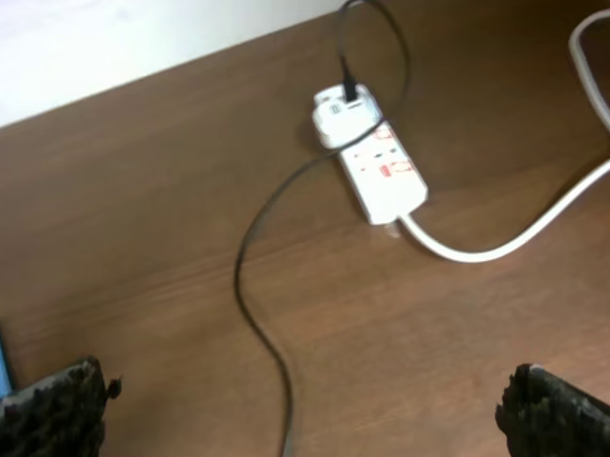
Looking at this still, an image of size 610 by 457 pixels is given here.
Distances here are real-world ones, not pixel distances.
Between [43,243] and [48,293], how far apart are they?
0.256 ft

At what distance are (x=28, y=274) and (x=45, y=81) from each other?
32.7 centimetres

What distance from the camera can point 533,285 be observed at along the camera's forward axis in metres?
0.377

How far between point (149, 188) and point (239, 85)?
0.208m

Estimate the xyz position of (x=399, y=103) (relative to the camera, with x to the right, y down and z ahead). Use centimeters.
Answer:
(12.0, -15.9, 53.9)

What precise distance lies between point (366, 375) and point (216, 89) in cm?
46.6

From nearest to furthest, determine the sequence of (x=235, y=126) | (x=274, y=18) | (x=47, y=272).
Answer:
(x=47, y=272), (x=235, y=126), (x=274, y=18)

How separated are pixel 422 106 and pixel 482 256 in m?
0.223

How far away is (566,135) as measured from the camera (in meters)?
0.462

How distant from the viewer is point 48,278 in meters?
0.488

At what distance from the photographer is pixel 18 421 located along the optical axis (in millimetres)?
69

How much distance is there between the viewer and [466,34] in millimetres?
591

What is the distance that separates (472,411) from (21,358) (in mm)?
435

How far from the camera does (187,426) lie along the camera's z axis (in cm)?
36.7

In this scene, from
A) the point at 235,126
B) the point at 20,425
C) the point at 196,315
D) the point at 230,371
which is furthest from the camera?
the point at 235,126

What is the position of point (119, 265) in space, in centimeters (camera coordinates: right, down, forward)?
(-20.8, 4.2, 47.9)

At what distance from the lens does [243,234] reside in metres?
0.470

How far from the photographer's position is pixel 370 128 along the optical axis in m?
0.472

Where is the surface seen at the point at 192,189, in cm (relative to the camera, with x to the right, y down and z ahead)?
(-13.8, -4.7, 52.3)

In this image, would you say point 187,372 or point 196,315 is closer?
point 187,372

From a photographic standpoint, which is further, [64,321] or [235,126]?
[235,126]

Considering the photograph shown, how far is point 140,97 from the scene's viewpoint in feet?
2.158

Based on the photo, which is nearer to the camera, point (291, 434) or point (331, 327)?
point (291, 434)
